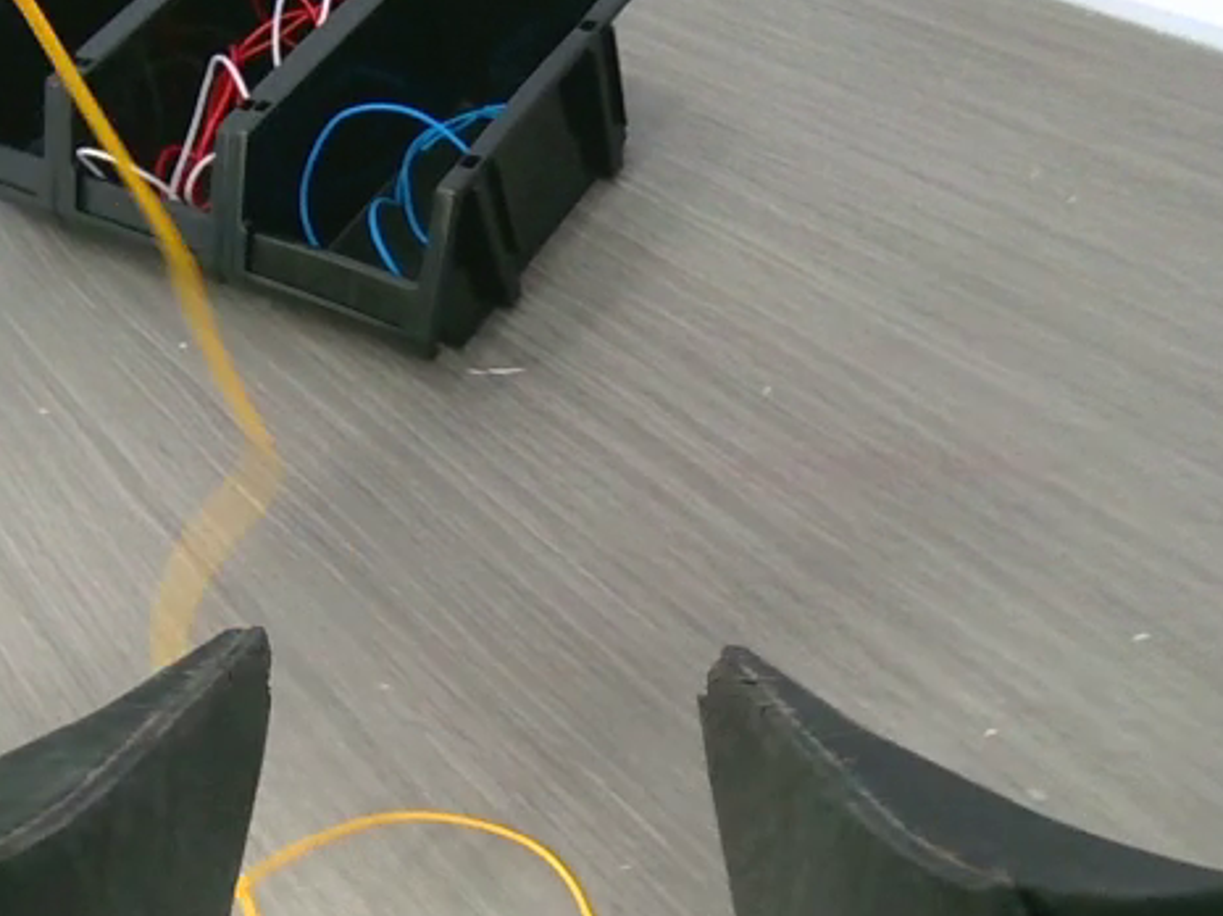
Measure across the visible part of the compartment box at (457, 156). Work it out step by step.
Real size ≈ 16.7 cm
Endpoints: (226, 121), (598, 178)
Apparent size = √((598 − 226)² + (178 − 121)²) = 376 px
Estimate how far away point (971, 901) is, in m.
0.07
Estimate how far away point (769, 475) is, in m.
0.38
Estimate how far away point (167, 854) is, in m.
0.10
